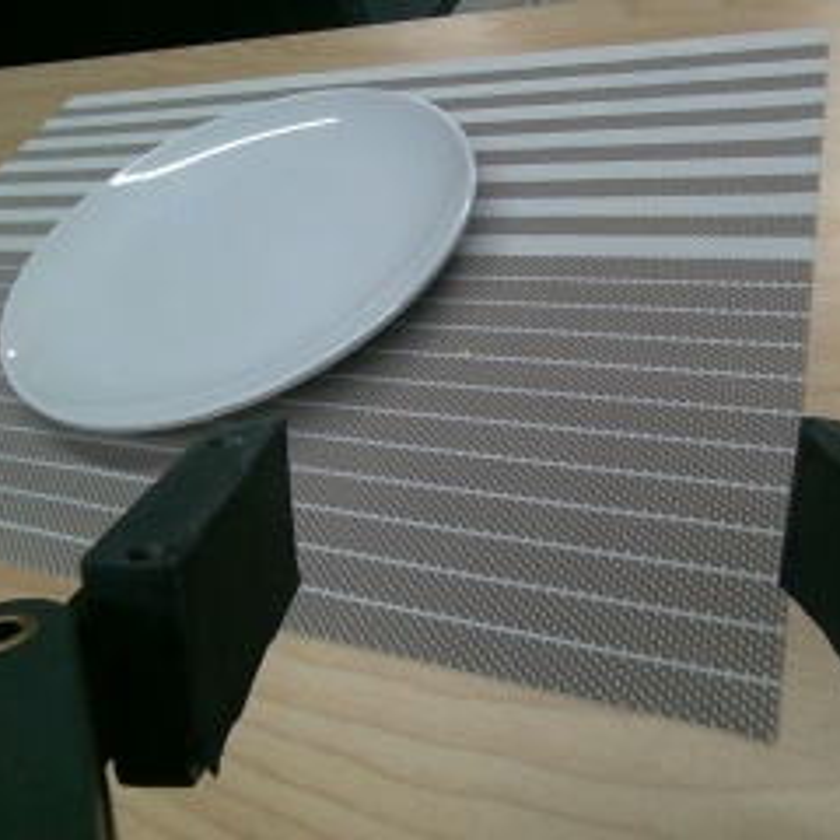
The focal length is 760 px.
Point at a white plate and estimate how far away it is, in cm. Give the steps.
Position in the image: (225, 271)
Endpoints: (9, 373), (466, 145)
Size in the image = √((466 − 9)² + (373 − 145)²) = 511 px
Actual size ≈ 19.5 cm
Distance from the camera = focal length × actual size ÷ size in the image = 760 × 19.5 ÷ 511 = 29.0 cm
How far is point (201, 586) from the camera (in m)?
0.071
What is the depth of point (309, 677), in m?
0.197
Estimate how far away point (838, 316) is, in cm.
22.7
